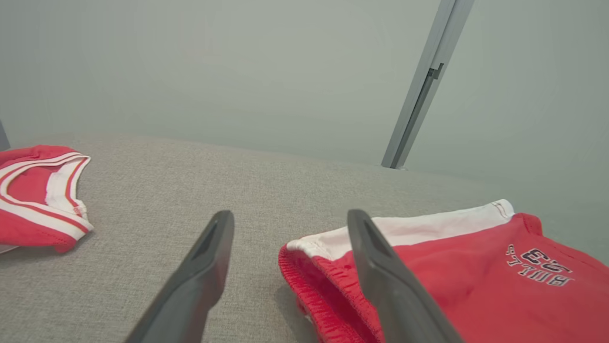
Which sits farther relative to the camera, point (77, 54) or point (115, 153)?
point (77, 54)

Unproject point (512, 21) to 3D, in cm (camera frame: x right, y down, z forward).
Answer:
(44.6, -32.1, 63.9)

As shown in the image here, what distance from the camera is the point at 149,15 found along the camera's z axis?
0.585 m

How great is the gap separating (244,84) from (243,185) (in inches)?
15.93

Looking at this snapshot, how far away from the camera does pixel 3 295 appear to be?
0.163 m

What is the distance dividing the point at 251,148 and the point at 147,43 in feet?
1.021

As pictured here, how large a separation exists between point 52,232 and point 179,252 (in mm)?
87

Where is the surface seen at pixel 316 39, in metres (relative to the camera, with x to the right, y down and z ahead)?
(0.025, -0.276, 0.628)

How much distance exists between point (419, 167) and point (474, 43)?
1.026 ft

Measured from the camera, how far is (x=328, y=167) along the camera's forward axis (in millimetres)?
409

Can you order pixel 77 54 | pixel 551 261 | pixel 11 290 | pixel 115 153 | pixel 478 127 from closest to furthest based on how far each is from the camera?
1. pixel 11 290
2. pixel 551 261
3. pixel 115 153
4. pixel 77 54
5. pixel 478 127

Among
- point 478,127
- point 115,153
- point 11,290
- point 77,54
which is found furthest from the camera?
point 478,127

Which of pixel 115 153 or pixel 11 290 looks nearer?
pixel 11 290

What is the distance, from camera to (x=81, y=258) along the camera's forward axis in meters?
0.197

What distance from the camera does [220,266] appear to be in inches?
3.24

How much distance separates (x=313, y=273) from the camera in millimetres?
168

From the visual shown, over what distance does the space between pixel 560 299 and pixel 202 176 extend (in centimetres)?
33.5

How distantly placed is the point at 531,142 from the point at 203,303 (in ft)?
3.127

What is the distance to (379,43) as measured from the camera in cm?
64.1

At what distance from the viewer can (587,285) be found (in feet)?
0.695

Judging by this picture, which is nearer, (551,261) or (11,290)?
(11,290)

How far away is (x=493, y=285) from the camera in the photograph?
21.5cm

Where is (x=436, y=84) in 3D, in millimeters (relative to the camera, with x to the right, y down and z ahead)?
(308, -202, 698)
